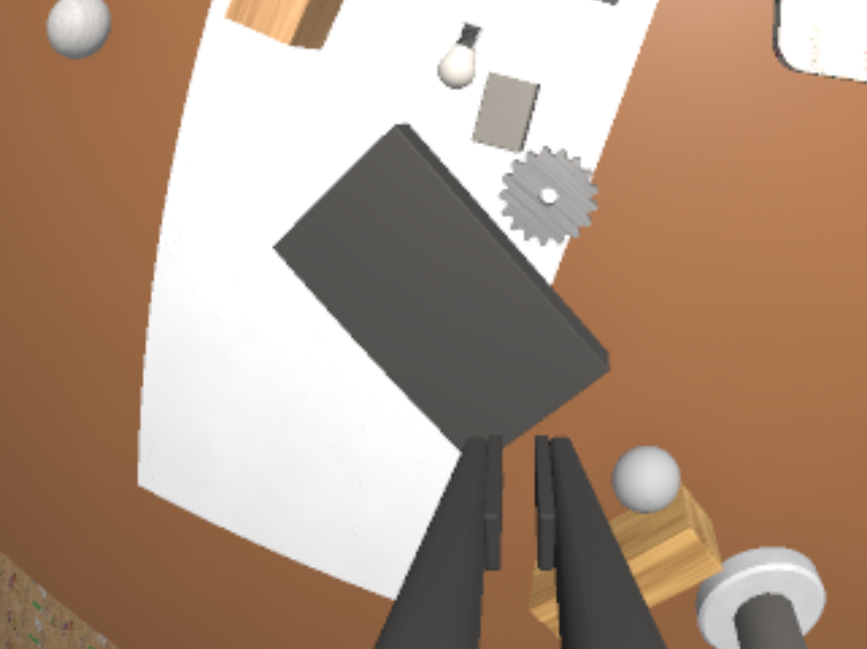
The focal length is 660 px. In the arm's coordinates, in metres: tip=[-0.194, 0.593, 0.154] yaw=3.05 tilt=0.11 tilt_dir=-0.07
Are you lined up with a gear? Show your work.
Gear: at (541, 212)
Spot straight below the gripper: (566, 219)
Offset right in the picture ≈ -0.012 m
Offset up in the picture ≈ 0.003 m
Picture right, in the arm's axes = (cos(yaw), sin(yaw)) = (cos(3.05), sin(3.05)) = (-0.996, 0.091)
Picture up, in the arm's axes = (-sin(yaw), cos(yaw)) = (-0.091, -0.996)
Move = offset right × picture right + offset up × picture up = -0.012 × (-0.996, 0.091) + 0.003 × (-0.091, -0.996) = (0.012, -0.004) m
Goal = tip + move = (-0.194, 0.593) + (0.012, -0.004) = (-0.182, 0.589) m
Length of the move = √(0.012² + (-0.004)²) = 0.013 m
Lined up (within 0.02 m)? 0.013 < 0.02, so yes
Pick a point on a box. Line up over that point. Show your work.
Box: at (441, 296)
Spot straight below the gripper: (566, 219)
Offset right in the picture ≈ -0.063 m
Offset up in the picture ≈ -0.039 m
Picture right, in the arm's axes = (cos(yaw), sin(yaw)) = (cos(3.05), sin(3.05)) = (-0.996, 0.091)
Picture up, in the arm's axes = (-sin(yaw), cos(yaw)) = (-0.091, -0.996)
Move = offset right × picture right + offset up × picture up = -0.063 × (-0.996, 0.091) + (-0.039) × (-0.091, -0.996) = (0.066, 0.033) m
Goal = tip + move = (-0.194, 0.593) + (0.066, 0.033) = (-0.128, 0.626) m
Length of the move = √(0.066² + 0.033²) = 0.074 m
Lined up already (within 0.02 m)? 0.074 ≥ 0.02, so no
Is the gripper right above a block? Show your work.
Block: at (506, 112)
Spot straight below the gripper: (566, 219)
Offset right in the picture ≈ -0.029 m
Offset up in the picture ≈ 0.055 m
Picture right, in the arm's axes = (cos(yaw), sin(yaw)) = (cos(3.05), sin(3.05)) = (-0.996, 0.091)
Picture up, in the arm's axes = (-sin(yaw), cos(yaw)) = (-0.091, -0.996)
Move = offset right × picture right + offset up × picture up = -0.029 × (-0.996, 0.091) + 0.055 × (-0.091, -0.996) = (0.024, -0.057) m
Goal = tip + move = (-0.194, 0.593) + (0.024, -0.057) = (-0.170, 0.536) m
Length of the move = √(0.024² + (-0.057)²) = 0.062 m
Lined up (within 0.02 m)? 0.062 ≥ 0.02, so no
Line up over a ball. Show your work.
Ball: at (646, 479)
Spot straight below the gripper: (566, 219)
Offset right in the picture ≈ 0.049 m
Offset up in the picture ≈ -0.138 m
Picture right, in the arm's axes = (cos(yaw), sin(yaw)) = (cos(3.05), sin(3.05)) = (-0.996, 0.091)
Picture up, in the arm's axes = (-sin(yaw), cos(yaw)) = (-0.091, -0.996)
Move = offset right × picture right + offset up × picture up = 0.049 × (-0.996, 0.091) + (-0.138) × (-0.091, -0.996) = (-0.036, 0.142) m
Goal = tip + move = (-0.194, 0.593) + (-0.036, 0.142) = (-0.230, 0.735) m
Length of the move = √((-0.036)² + 0.142²) = 0.146 m
Lined up already (within 0.02 m)? 0.146 ≥ 0.02, so no
